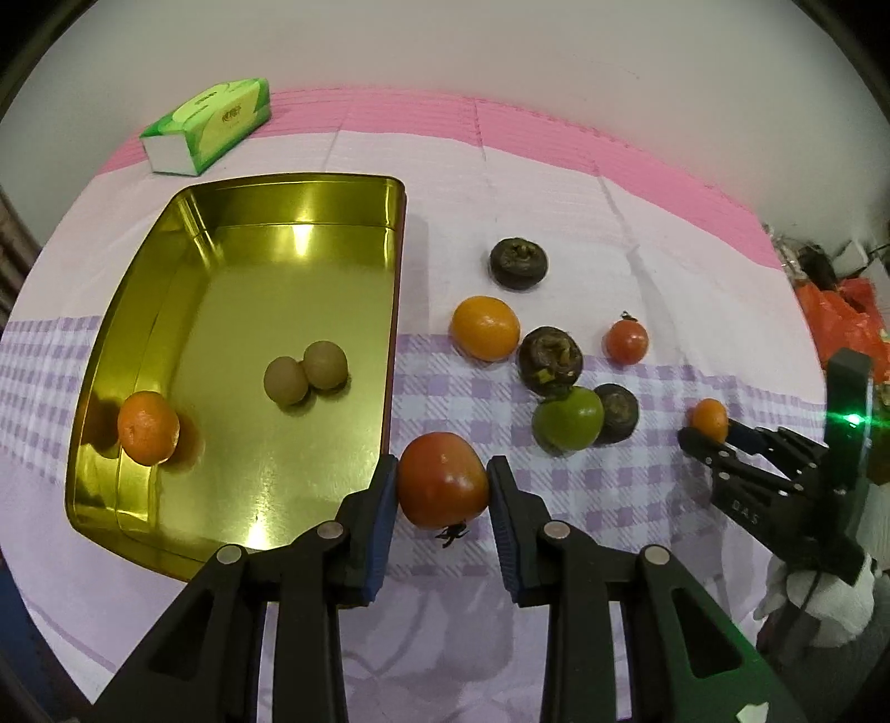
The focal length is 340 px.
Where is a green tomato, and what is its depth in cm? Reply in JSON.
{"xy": [568, 419], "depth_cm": 17.1}
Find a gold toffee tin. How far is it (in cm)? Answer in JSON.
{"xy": [167, 251], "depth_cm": 17.5}
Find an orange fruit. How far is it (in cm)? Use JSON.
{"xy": [485, 328], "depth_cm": 18.6}
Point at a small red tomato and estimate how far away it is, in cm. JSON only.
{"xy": [627, 342], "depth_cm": 21.0}
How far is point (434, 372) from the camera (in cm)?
19.9
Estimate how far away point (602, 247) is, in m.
0.275
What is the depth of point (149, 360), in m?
0.168
